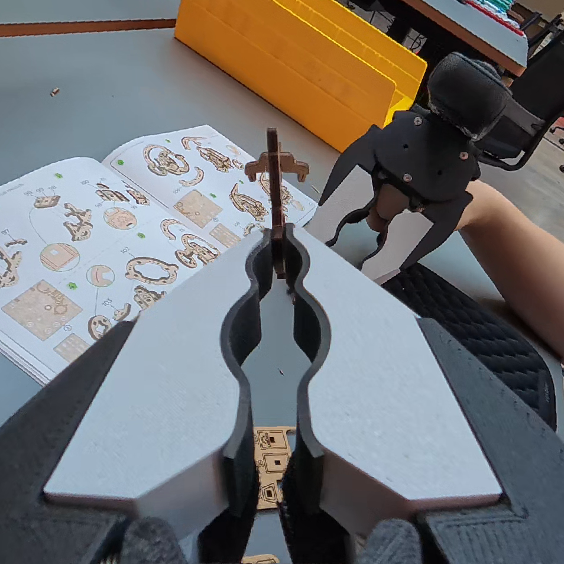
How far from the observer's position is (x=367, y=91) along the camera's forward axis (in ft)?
1.684

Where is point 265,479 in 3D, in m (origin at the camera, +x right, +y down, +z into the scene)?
(-0.008, 0.097, 0.238)

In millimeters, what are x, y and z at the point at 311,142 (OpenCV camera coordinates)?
(36, -164, 553)

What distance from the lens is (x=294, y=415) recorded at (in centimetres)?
27.5

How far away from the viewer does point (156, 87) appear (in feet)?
1.555

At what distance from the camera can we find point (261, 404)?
0.270 meters

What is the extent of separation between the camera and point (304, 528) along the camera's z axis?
22.9 cm

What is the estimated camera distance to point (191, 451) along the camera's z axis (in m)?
0.071

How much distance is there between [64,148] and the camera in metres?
0.346

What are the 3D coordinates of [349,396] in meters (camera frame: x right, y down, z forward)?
(0.011, 0.019, 0.079)

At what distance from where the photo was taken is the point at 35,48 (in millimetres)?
420

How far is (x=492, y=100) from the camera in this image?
0.825 ft
